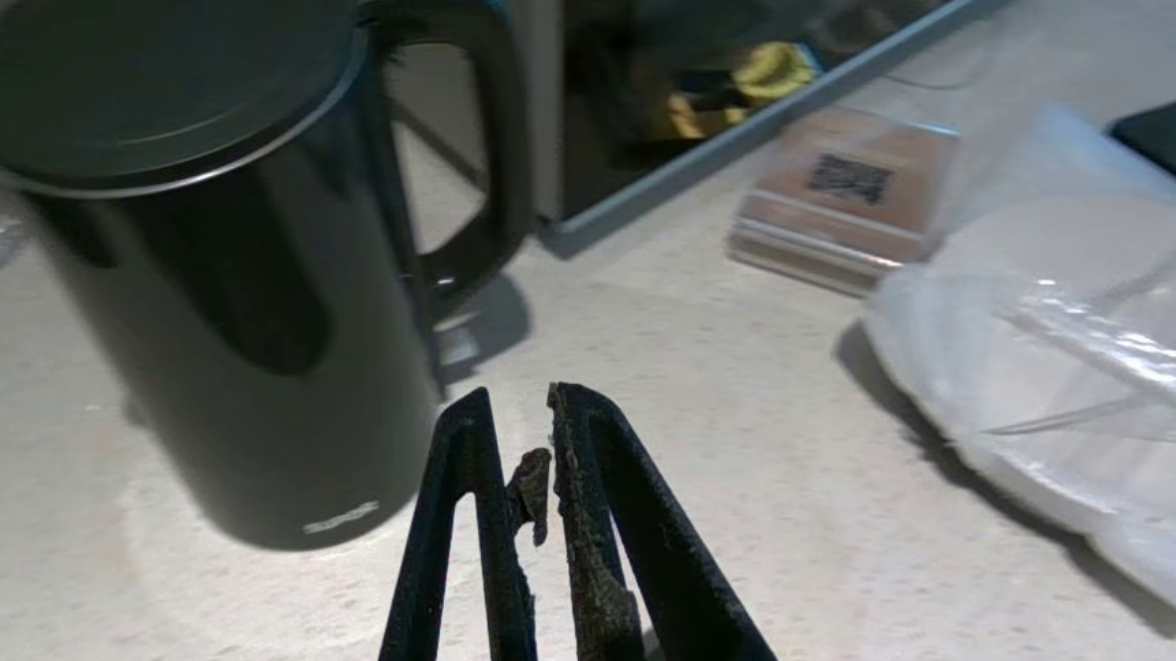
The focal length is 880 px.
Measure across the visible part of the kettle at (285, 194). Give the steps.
Actual size ≈ 17.3 cm
Edges: (97, 339), (508, 24)
Size in the image = √((508 - 97)² + (339 - 24)²) = 518 px
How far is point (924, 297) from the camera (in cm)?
41.3
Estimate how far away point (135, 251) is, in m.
0.253
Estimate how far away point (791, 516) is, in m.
0.410
